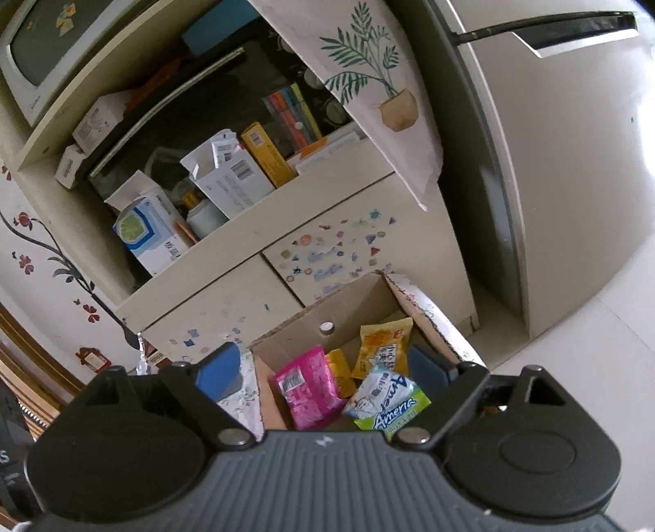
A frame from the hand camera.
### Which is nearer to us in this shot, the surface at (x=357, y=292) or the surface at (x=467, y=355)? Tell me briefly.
Going with the surface at (x=467, y=355).

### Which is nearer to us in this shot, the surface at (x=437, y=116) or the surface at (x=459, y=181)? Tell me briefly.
Going with the surface at (x=437, y=116).

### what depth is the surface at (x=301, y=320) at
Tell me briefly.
Roughly 37.1 cm.

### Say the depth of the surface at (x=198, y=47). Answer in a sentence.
I'd estimate 33.9 cm.

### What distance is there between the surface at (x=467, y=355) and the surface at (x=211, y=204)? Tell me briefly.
37.4 cm

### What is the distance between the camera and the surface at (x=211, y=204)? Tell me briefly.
Somewhere near 40.9 cm.

